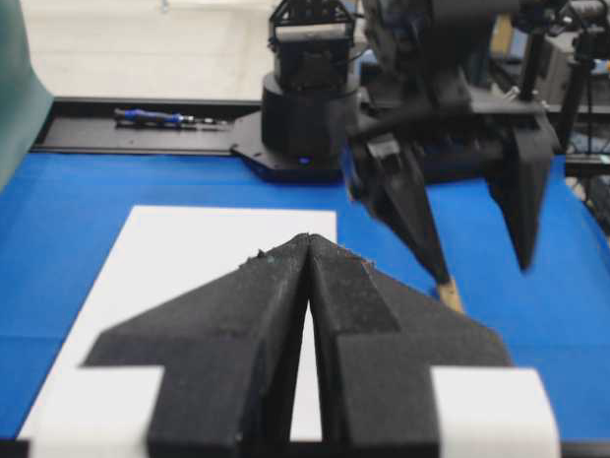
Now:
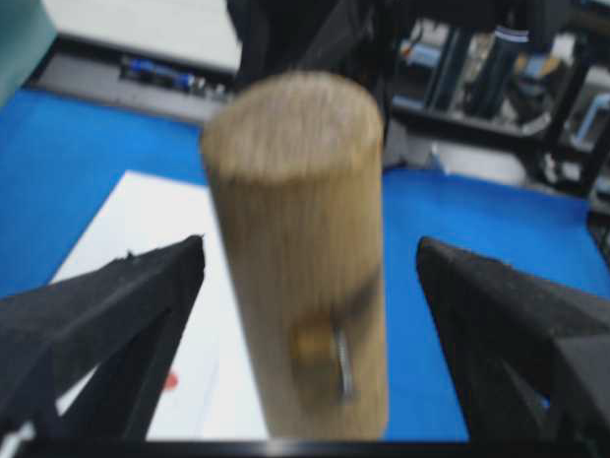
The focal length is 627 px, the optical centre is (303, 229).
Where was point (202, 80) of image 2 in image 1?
[190, 116]
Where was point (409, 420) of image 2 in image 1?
hidden
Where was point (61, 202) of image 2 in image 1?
[80, 242]
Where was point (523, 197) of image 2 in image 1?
hidden
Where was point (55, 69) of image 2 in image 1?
[56, 131]
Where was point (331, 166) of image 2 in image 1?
moved
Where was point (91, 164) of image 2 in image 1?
[101, 206]
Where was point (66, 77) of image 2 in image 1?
[67, 136]
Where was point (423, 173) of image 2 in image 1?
hidden
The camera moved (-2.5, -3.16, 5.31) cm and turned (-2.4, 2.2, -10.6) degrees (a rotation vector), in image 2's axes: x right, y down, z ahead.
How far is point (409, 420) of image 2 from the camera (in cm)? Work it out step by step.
Same point in image 1: hidden, so can't triangulate
Depth by eye ≈ 44.3 cm
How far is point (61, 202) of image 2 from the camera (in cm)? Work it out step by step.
Same point in image 1: (80, 242)
Lens distortion: small
Corrected for the turn = (80, 242) rotated by (2.4, -2.2, 10.6) degrees = (56, 172)
Disparity in y = 172 − 202 = -30 px
Pixels from centre = 172 − 229 = -57 px
Depth = (focal length × move down − pixels from centre × move ahead) ÷ disparity = (627 × (-3.16) − (-57) × 5.31) ÷ (-30) = (-1981.32 − (-302.67)) ÷ (-30) = -1678.65 ÷ (-30) = 56.0 cm
